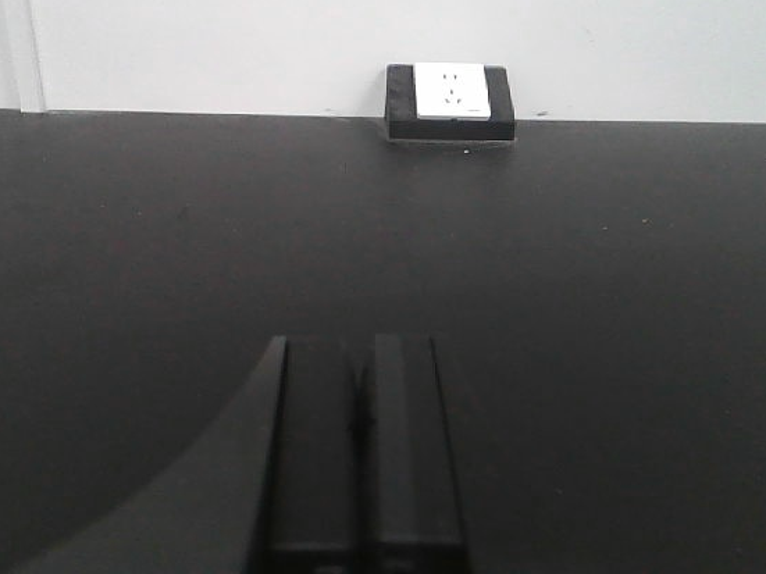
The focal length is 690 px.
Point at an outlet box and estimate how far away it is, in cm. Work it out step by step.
Location: (451, 88)
Edges: (416, 91), (487, 91)
Size in pixels = 487 - 416 = 71 px
True size ~ 8.4 cm
Distance from the camera = focal length * true size / size in pixels = 690 * 8.4 / 71 = 81.6 cm
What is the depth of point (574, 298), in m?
0.485
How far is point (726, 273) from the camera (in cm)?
52.4
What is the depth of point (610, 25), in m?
0.834
